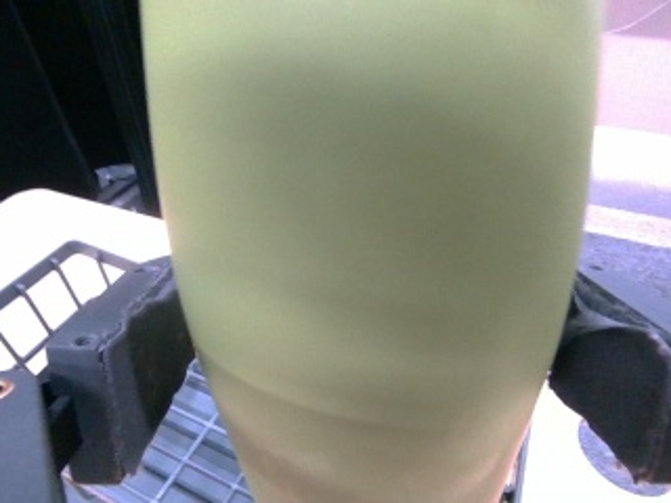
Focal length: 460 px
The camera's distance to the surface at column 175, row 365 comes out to 8.5 centimeters.
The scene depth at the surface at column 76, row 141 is 126.4 centimeters.
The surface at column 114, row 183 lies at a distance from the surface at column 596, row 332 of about 178.8 centimeters.
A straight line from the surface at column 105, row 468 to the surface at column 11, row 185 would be 129.6 centimeters long.
